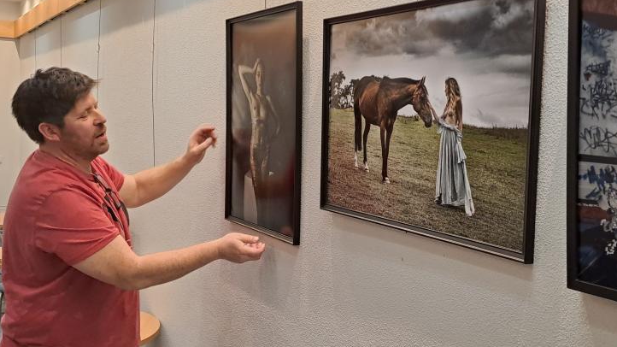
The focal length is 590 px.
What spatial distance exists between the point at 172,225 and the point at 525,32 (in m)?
2.34

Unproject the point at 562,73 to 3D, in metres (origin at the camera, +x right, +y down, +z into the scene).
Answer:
(0.52, -0.20, 1.17)

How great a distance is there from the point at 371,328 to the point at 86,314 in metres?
0.90

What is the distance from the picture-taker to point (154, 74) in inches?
130

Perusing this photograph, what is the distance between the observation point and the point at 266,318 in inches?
91.2

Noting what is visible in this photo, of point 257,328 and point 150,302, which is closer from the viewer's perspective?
point 257,328

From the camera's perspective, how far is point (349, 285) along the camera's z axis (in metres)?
1.85

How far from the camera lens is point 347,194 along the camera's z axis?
183 cm

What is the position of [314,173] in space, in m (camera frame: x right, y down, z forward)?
(0.02, 0.00, 2.02)

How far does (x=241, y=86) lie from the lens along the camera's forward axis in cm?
240

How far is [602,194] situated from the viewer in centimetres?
109

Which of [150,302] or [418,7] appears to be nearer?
[418,7]

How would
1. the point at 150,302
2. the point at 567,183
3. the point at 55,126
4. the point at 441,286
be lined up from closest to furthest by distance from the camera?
1. the point at 567,183
2. the point at 441,286
3. the point at 55,126
4. the point at 150,302

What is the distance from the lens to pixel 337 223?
191cm

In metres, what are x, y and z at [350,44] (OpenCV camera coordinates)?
(0.13, -0.39, 1.77)

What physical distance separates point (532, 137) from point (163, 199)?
240 centimetres

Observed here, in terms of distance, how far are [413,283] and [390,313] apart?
14 cm

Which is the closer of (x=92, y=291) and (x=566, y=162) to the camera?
(x=566, y=162)

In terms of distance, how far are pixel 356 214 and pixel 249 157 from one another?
0.73 metres

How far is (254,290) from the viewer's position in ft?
7.89

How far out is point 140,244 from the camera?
11.9ft

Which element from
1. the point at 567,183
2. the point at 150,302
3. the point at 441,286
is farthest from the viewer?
the point at 150,302

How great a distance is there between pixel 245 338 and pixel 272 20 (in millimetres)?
1271
